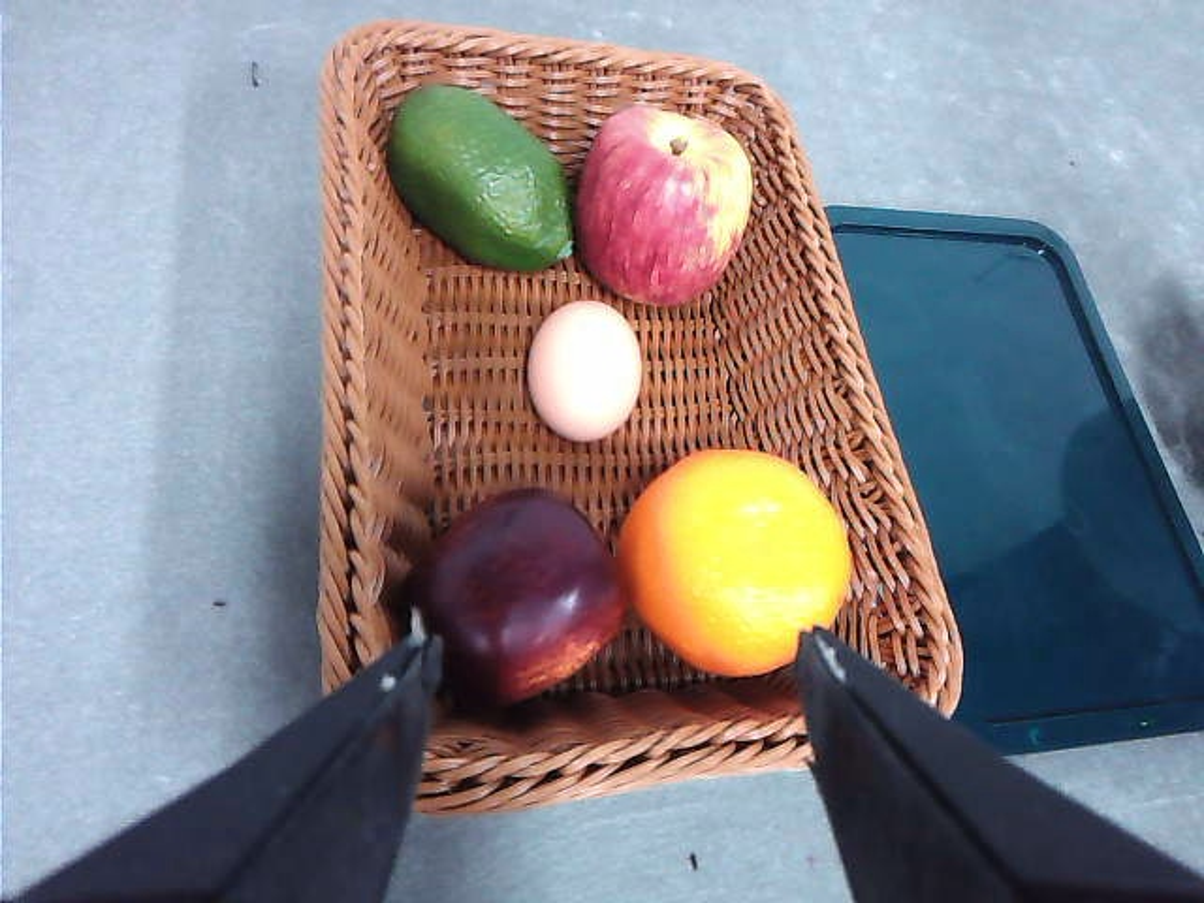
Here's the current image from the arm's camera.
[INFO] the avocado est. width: 0.054 metres.
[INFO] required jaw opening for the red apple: 0.069 metres.
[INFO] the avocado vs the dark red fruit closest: The dark red fruit.
